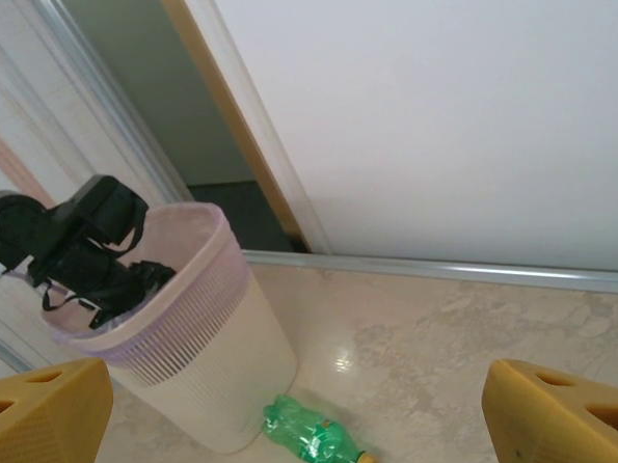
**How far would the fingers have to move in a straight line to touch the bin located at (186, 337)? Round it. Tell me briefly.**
I estimate 17 inches.

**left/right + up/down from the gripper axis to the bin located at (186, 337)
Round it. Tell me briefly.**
Move the gripper 5 inches left and 10 inches down.

